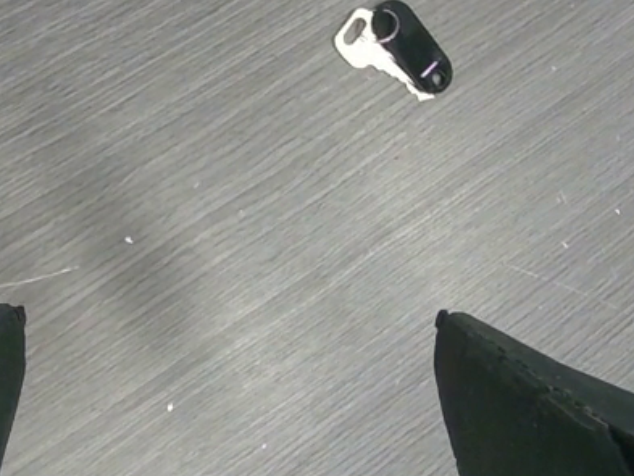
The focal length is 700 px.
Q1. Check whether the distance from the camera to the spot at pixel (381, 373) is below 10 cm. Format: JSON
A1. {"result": false}

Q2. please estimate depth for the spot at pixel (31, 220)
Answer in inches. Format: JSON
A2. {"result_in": 11}

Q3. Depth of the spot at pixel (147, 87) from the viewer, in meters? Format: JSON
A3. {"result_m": 0.29}

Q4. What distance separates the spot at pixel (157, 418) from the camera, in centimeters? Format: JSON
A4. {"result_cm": 29}

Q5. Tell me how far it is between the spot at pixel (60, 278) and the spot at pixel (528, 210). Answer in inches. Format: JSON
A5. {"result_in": 9}

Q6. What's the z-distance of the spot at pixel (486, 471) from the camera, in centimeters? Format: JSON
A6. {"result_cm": 12}

